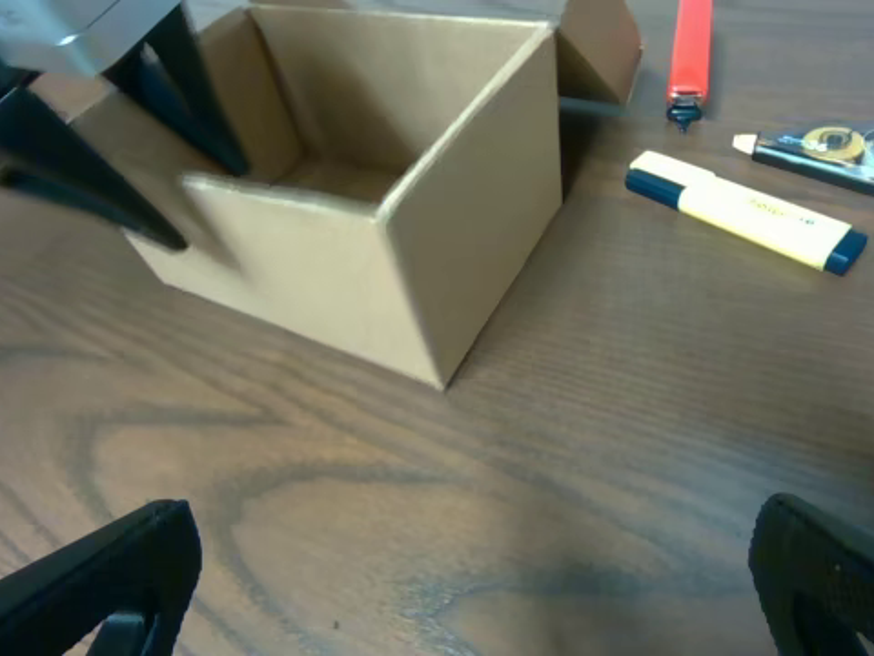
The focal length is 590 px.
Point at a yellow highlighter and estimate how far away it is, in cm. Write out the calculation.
Position in the image: (820, 239)
Endpoints: (628, 169), (858, 256)
Size in the image = √((858 − 628)² + (256 − 169)²) = 246 px
Real size ≈ 11.6 cm
Depth = focal length × real size / size in the image = 590 × 11.6 / 246 = 27.8 cm
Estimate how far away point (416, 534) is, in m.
0.222
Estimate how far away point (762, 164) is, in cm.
32.2
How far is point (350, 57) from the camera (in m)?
0.323
